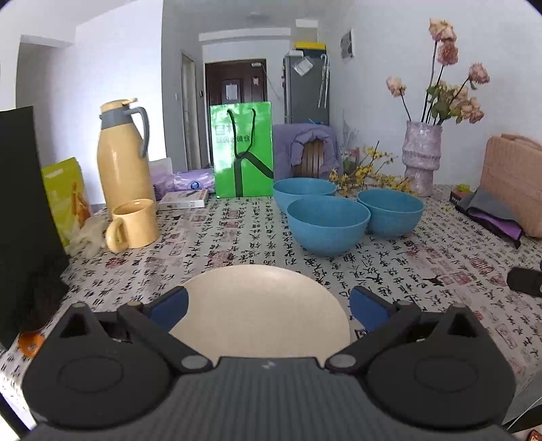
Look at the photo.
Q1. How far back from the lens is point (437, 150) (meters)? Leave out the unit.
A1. 0.649

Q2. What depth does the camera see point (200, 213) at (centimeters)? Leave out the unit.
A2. 62.9

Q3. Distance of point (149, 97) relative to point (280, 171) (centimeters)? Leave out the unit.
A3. 213.0

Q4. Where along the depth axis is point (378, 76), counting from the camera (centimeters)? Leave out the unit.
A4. 155.4

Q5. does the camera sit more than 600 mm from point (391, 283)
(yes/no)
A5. no

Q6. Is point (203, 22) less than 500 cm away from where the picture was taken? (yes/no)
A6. yes

